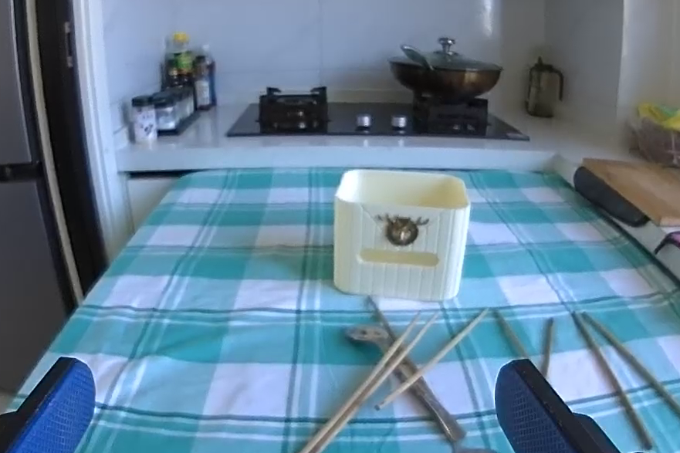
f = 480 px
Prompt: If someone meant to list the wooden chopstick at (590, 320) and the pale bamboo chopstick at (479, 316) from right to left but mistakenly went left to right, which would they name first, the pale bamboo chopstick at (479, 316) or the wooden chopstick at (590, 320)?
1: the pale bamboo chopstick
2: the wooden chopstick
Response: 1

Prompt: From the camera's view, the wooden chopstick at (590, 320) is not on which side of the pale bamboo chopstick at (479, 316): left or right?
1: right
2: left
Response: 2

